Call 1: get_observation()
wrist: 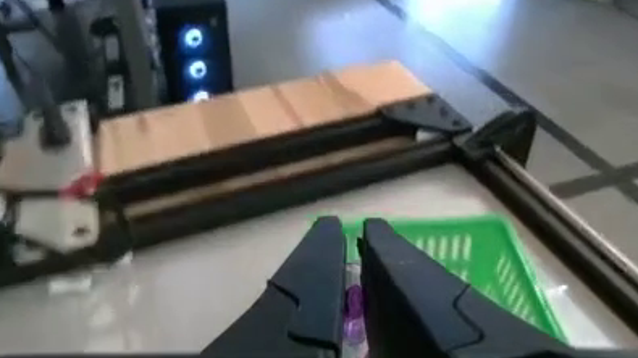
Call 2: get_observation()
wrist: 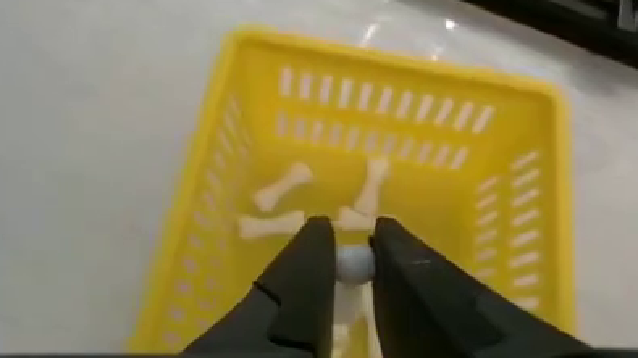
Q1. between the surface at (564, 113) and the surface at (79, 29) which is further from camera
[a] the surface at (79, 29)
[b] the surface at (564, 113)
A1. a

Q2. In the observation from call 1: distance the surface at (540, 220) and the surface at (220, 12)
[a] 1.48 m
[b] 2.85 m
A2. a

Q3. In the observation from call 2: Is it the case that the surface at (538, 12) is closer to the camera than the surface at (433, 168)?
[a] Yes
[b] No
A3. b

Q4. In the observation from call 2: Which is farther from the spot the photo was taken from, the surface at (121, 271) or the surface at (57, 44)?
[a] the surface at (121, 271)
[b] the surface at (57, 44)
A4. b

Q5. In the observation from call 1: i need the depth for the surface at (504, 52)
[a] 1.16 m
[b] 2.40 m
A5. b

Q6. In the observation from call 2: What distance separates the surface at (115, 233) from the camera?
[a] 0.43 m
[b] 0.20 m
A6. b

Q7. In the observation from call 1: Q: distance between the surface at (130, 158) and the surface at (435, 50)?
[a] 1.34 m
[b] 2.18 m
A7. b

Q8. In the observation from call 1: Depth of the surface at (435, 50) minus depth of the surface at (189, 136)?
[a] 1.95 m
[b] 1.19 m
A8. a

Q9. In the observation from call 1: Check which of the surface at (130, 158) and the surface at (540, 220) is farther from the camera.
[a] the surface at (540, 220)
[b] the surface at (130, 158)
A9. b

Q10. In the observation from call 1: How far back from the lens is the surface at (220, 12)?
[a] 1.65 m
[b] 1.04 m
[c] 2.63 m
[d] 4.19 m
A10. a

